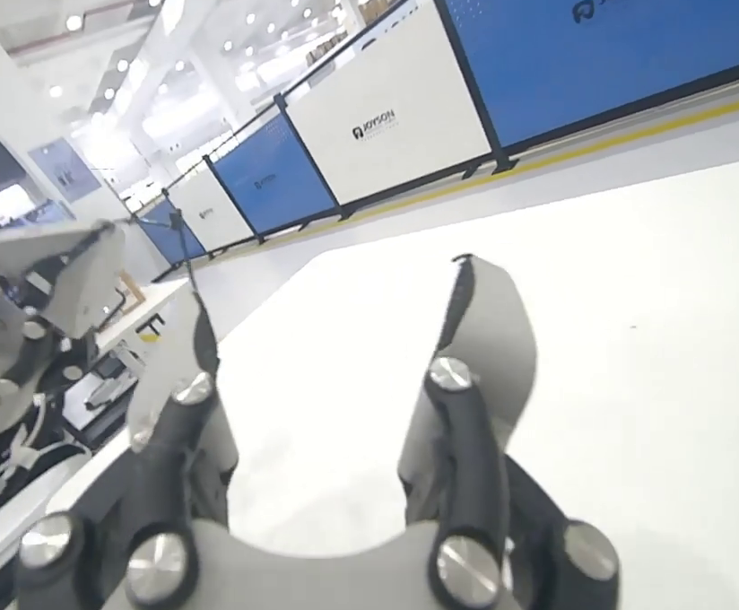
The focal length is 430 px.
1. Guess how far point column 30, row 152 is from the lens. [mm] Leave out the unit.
3995
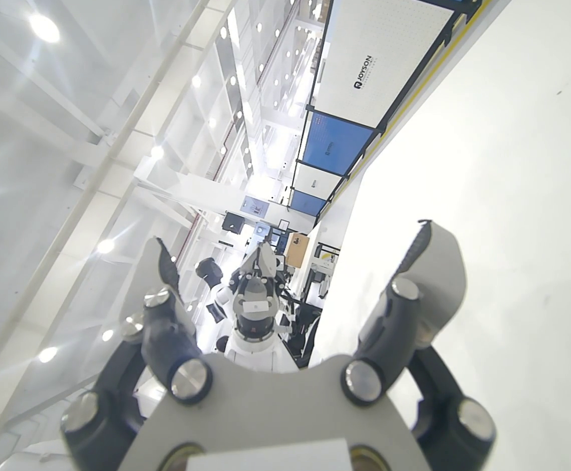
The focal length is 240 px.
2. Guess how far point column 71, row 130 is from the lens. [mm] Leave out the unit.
4068
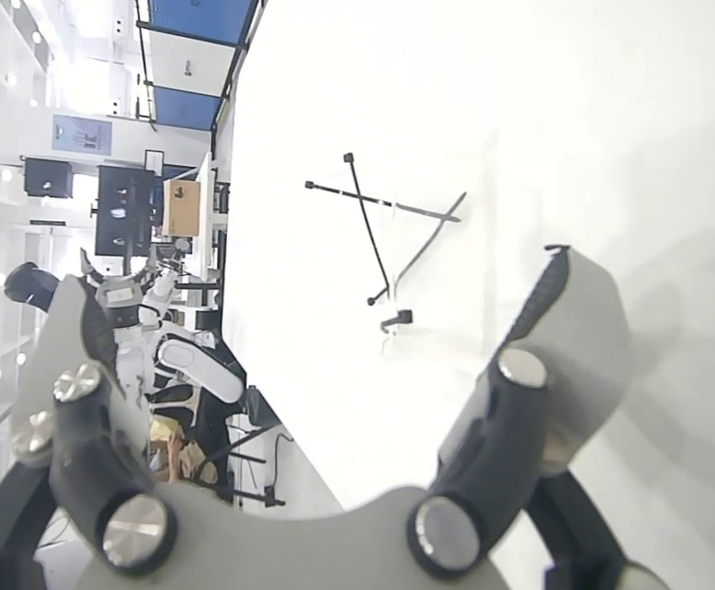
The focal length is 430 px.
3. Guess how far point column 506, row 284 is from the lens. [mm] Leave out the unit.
167
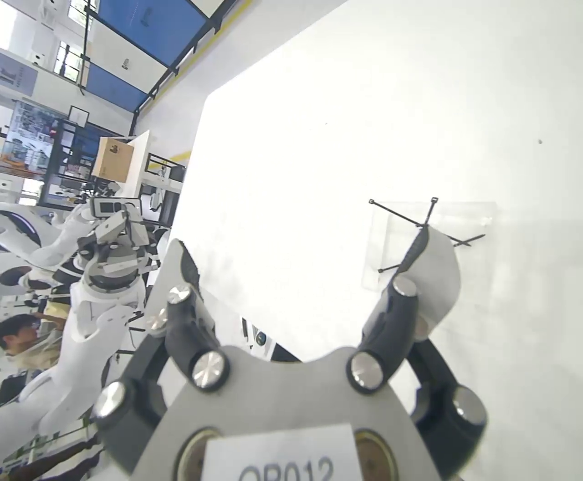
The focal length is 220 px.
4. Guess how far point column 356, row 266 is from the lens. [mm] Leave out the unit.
263
